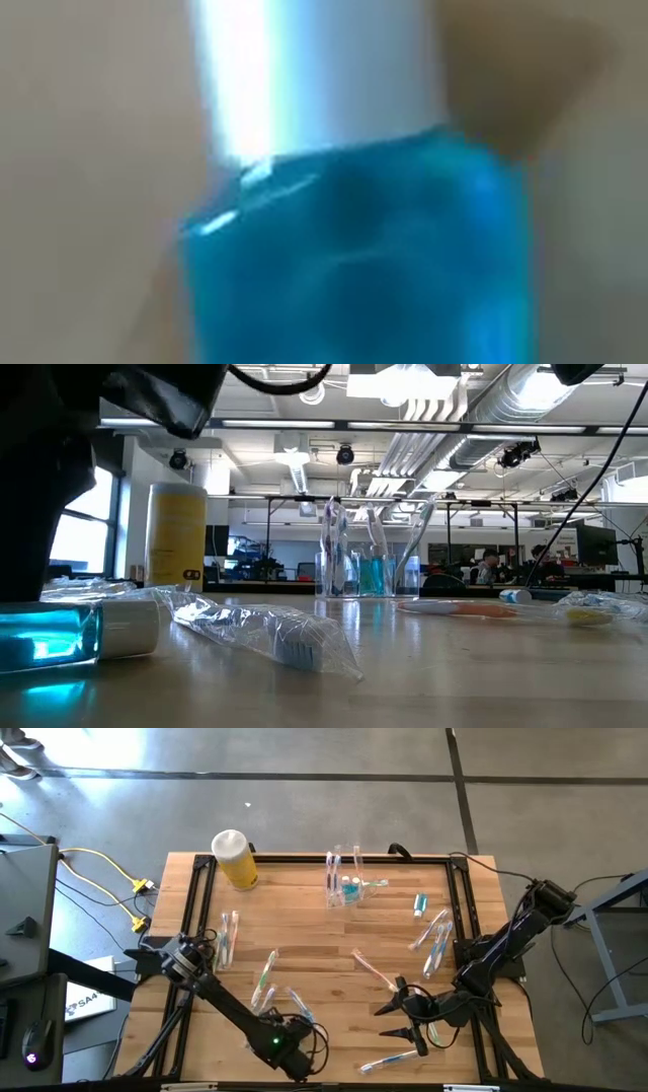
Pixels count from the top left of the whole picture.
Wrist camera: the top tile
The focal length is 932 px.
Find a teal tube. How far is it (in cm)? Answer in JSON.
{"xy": [362, 362], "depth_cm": 9.5}
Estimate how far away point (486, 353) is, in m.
0.096
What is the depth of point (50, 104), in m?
0.111
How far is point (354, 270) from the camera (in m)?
0.093
